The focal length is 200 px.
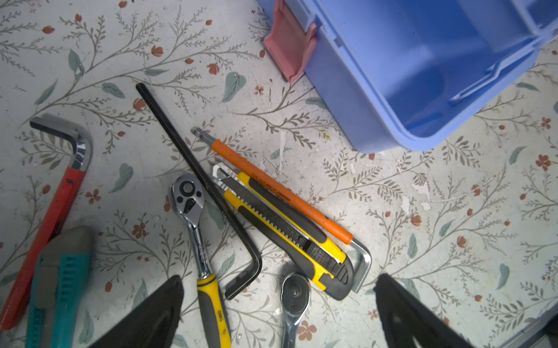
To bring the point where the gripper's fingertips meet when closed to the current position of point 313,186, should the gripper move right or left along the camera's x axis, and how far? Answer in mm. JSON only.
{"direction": "right", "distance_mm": 36}

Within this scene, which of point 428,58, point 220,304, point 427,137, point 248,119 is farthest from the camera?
point 428,58

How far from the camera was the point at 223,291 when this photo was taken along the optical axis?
18.2 cm

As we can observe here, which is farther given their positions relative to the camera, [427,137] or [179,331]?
[179,331]

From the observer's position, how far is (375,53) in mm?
217

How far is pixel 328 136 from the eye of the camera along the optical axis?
0.206 meters

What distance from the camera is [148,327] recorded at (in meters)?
0.070

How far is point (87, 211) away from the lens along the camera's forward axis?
0.574 ft

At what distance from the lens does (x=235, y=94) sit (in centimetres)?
19.9

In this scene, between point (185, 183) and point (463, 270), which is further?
point (463, 270)

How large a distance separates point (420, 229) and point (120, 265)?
295 millimetres

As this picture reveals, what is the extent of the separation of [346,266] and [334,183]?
0.074 m

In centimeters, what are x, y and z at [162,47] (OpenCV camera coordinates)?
(-11.7, -11.8, 19.4)

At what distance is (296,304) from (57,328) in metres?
0.192

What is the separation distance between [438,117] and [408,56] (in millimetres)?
107

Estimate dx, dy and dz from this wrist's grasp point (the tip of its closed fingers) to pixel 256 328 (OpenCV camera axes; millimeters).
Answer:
(-20, 83, 88)

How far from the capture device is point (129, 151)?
18.3 cm

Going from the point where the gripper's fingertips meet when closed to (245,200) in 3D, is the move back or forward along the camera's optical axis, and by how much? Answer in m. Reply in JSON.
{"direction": "forward", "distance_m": 0.088}

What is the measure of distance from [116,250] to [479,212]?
37.2 centimetres

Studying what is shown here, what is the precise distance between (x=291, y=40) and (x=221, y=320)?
23.5cm

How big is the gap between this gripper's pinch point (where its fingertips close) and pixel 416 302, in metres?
0.056

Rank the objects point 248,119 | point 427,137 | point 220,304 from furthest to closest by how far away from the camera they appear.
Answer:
point 248,119
point 220,304
point 427,137

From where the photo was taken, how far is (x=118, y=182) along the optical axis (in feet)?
0.589

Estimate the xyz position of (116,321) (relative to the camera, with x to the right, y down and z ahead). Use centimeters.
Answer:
(-14.2, 12.0, 17.0)

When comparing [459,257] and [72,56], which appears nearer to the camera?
[72,56]

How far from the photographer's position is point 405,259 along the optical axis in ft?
0.668

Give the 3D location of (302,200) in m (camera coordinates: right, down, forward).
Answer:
(0.022, 0.023, 0.188)
